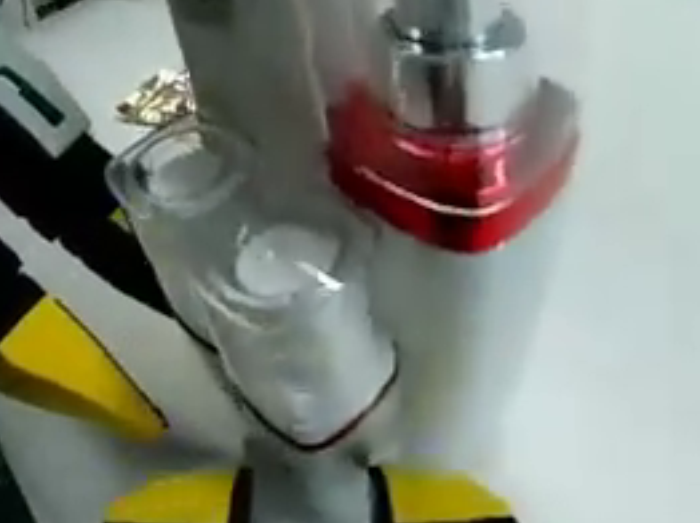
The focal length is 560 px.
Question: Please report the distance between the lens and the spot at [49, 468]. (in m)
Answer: 0.185 metres.

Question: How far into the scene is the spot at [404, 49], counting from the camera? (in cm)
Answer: 7.4 centimetres.

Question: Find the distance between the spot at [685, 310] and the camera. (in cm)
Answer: 20.0 centimetres.

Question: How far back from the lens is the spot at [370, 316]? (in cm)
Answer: 9.3 centimetres.

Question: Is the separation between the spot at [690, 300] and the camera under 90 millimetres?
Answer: No.

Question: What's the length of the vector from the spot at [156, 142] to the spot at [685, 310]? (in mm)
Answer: 205 millimetres.

